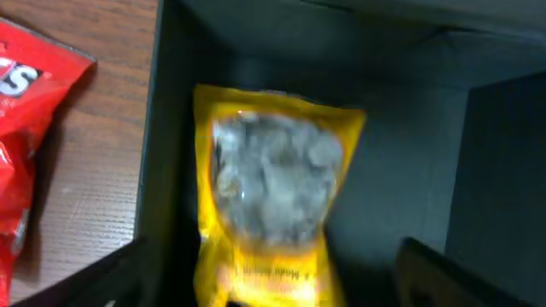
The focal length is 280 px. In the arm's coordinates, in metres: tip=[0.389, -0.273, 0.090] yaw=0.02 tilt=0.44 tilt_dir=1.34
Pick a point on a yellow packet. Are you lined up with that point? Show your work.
Yellow packet: pixel (273, 188)
Where the gripper would land: (261, 212)
Gap right in the picture ≈ 0.006 m
Gap up in the picture ≈ 0.013 m
Picture right, in the arm's axes = (cos(yaw), sin(yaw)) = (cos(0.02), sin(0.02)) = (1.000, 0.020)
Picture up, in the arm's axes = (-sin(yaw), cos(yaw)) = (-0.020, 1.000)
Move = gap right · picture right + gap up · picture up = 0.006 · (1.000, 0.020) + 0.013 · (-0.020, 1.000) = (0.006, 0.013) m
Goal = tip + move = (0.389, -0.273) + (0.006, 0.013) = (0.395, -0.260) m
Distance to move = √(0.006² + 0.013²) = 0.014 m
Lined up (within 0.02 m)? 0.014 < 0.02, so yes
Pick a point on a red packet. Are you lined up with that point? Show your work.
Red packet: pixel (25, 128)
Where the gripper would land: (261, 212)
Gap right in the picture ≈ -0.133 m
Gap up in the picture ≈ 0.045 m
Picture right, in the arm's axes = (cos(yaw), sin(yaw)) = (cos(0.02), sin(0.02)) = (1.000, 0.020)
Picture up, in the arm's axes = (-sin(yaw), cos(yaw)) = (-0.020, 1.000)
Move = gap right · picture right + gap up · picture up = -0.133 · (1.000, 0.020) + 0.045 · (-0.020, 1.000) = (-0.134, 0.042) m
Goal = tip + move = (0.389, -0.273) + (-0.134, 0.042) = (0.255, -0.231) m
Distance to move = √((-0.134)² + 0.042²) = 0.140 m
Lined up (within 0.02 m)? 0.140 ≥ 0.02, so no
